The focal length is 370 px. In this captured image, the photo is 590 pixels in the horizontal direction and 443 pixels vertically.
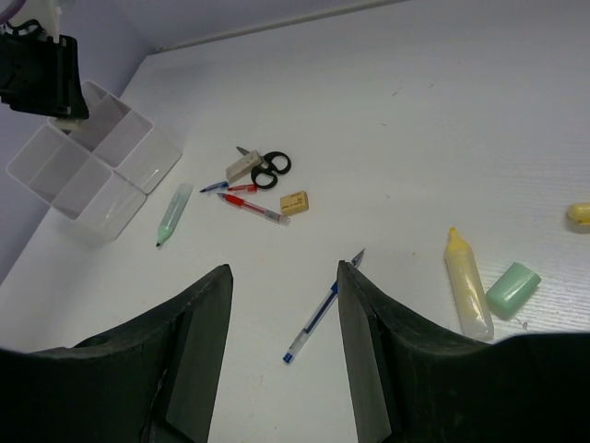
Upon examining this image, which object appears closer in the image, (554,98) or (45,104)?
(554,98)

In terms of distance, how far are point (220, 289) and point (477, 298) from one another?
0.255 m

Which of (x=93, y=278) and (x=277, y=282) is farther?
(x=93, y=278)

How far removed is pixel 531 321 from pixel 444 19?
41.1 cm

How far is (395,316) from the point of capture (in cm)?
8.8

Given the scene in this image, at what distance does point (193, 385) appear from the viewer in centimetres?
9.2

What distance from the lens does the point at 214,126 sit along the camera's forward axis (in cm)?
60.5

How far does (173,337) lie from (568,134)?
0.411m

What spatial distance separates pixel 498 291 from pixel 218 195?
1.194ft

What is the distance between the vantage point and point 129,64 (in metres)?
0.855

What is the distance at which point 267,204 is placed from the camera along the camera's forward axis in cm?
47.3

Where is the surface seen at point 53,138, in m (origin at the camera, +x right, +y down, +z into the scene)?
(-0.389, -0.136, 0.576)

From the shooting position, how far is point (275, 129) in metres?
0.537

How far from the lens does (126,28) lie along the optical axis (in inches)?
33.08

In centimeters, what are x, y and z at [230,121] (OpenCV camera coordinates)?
(-10.7, -16.7, 59.2)

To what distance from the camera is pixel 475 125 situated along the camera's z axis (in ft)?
1.302

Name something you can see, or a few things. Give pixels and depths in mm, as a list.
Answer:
- pale green marker (172,215): 527 mm
- white tube (241,166): 509 mm
- thin red pen (253,208): 476 mm
- yellow highlighter (466,281): 314 mm
- green eraser (513,287): 294 mm
- tan eraser (293,204): 440 mm

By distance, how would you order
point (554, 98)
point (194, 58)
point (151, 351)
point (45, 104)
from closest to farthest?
point (151, 351) → point (554, 98) → point (45, 104) → point (194, 58)
